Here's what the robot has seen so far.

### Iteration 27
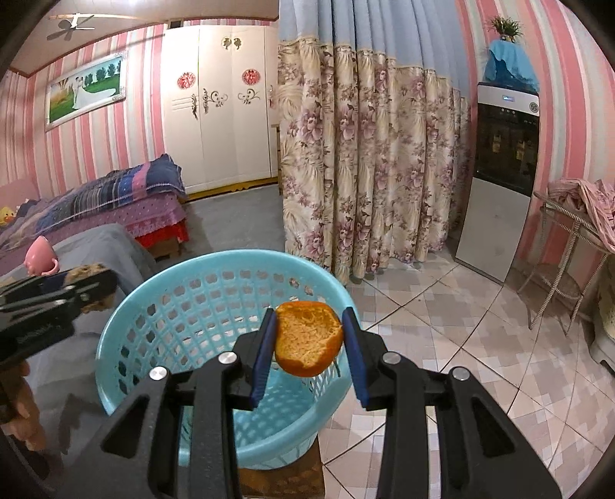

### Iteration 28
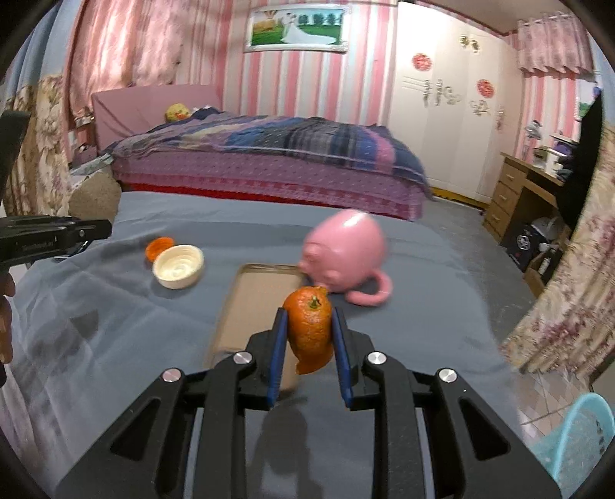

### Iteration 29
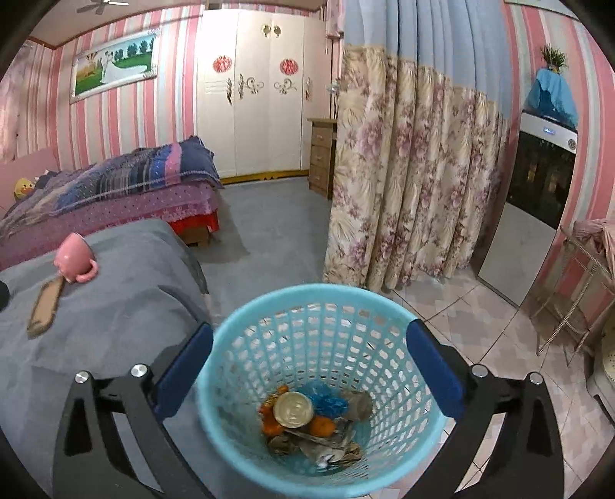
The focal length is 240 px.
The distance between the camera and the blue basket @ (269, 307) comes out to 282 mm.
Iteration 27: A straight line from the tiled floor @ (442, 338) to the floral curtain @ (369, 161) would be 692 mm long.
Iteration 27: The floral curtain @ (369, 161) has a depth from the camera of 757 mm.
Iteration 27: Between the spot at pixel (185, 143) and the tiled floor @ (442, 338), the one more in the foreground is the tiled floor @ (442, 338).
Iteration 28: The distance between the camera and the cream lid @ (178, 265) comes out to 244 mm.
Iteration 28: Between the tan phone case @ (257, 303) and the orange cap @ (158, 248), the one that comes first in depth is the tan phone case.
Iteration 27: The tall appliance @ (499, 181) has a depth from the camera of 832 mm.
